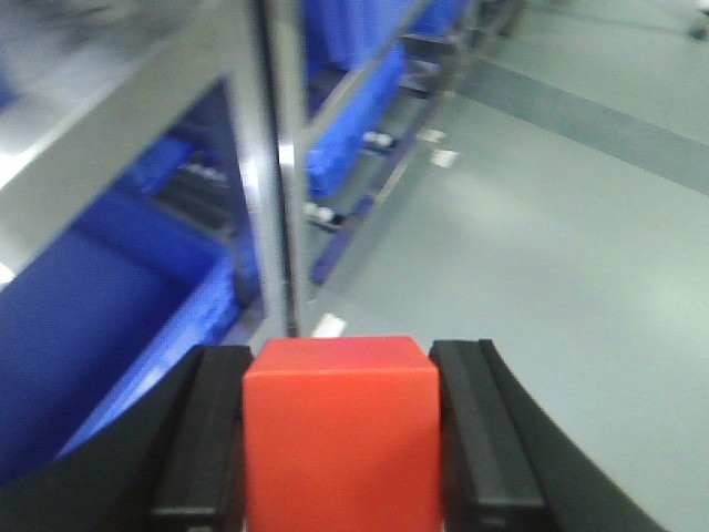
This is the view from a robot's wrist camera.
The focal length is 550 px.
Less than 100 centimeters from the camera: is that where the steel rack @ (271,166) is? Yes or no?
Yes
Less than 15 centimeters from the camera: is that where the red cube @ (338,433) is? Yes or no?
Yes
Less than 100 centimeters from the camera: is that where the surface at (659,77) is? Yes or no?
No
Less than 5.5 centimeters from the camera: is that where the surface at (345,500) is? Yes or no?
No
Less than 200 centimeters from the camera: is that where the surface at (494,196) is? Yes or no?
Yes
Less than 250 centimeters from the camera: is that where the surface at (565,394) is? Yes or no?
Yes
